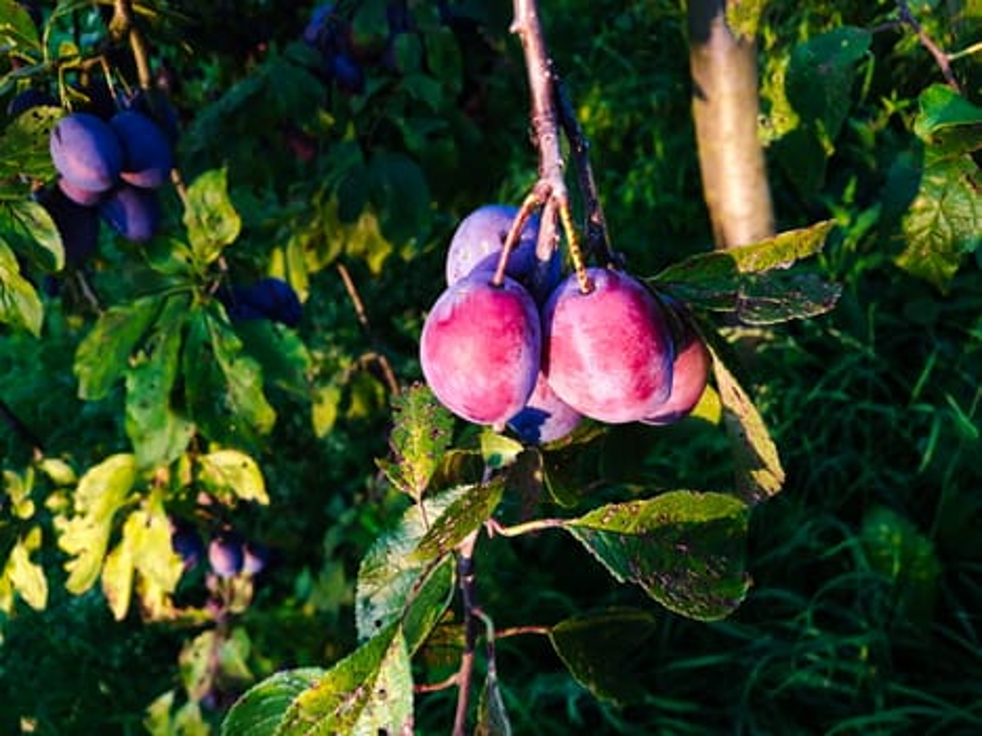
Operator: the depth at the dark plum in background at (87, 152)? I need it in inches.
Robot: 26.1 inches.
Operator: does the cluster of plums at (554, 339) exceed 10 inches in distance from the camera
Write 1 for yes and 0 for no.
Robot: 1
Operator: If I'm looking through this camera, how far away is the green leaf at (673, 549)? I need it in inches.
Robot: 18.4 inches.
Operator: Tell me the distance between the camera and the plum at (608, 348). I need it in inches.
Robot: 16.7 inches.
